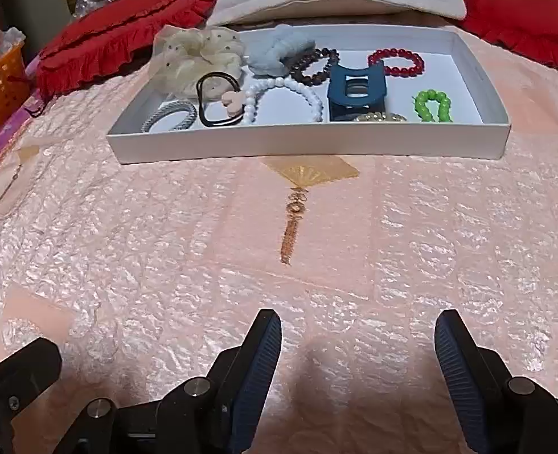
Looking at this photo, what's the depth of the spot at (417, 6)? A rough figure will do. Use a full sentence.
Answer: The camera's distance to the spot at (417, 6) comes out to 378 mm.
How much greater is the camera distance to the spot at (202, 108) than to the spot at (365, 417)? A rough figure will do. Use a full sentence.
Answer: The difference in camera distance, the spot at (202, 108) minus the spot at (365, 417), is 186 mm.
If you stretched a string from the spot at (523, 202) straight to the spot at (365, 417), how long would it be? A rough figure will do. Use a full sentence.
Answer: Going straight from the spot at (523, 202) to the spot at (365, 417) covers 177 mm.
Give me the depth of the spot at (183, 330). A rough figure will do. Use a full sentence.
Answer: The image puts the spot at (183, 330) at a depth of 188 mm.
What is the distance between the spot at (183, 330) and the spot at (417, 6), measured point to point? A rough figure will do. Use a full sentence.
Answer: In the real scene, the spot at (183, 330) and the spot at (417, 6) are separated by 463 mm, point to point.
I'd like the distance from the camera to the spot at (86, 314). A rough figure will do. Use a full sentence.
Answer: The camera is separated from the spot at (86, 314) by 206 mm.
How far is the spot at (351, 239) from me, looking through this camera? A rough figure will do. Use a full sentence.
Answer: Measured from the camera, the spot at (351, 239) is 208 mm away.
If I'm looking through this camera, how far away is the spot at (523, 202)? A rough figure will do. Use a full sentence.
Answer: Seen from the camera, the spot at (523, 202) lies at a depth of 199 mm.
